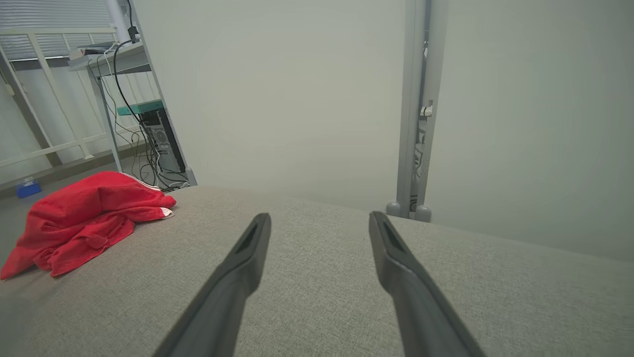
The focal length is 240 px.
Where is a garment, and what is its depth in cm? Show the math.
Pixel: (84, 218)
Edge pixels: (60, 190), (96, 256)
Size in the image = sqrt((96 - 60)^2 + (256 - 190)^2) = 75 px
Real size: about 11.7 cm
Depth = focal length * real size / size in the image = 240 * 11.7 / 75 = 37.4 cm
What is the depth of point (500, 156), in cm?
50.0
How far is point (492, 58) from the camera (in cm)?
43.7
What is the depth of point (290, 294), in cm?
25.5
